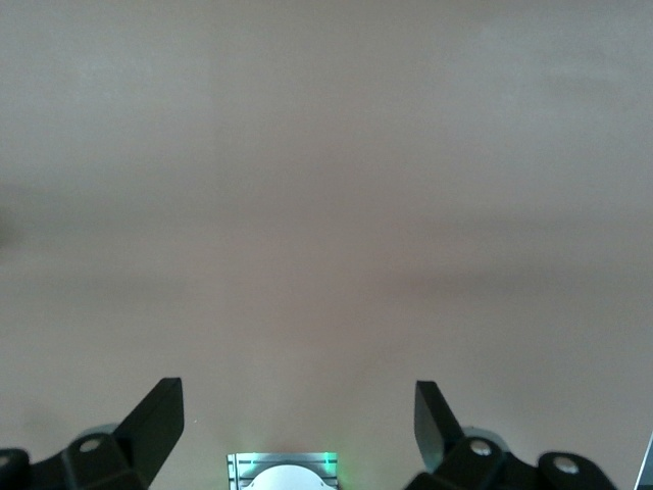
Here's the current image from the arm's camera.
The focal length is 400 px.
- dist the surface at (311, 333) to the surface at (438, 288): 21.2 cm
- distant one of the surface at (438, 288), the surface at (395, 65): The surface at (438, 288)
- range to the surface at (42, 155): 54.2 cm
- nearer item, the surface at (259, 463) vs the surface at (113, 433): The surface at (113, 433)
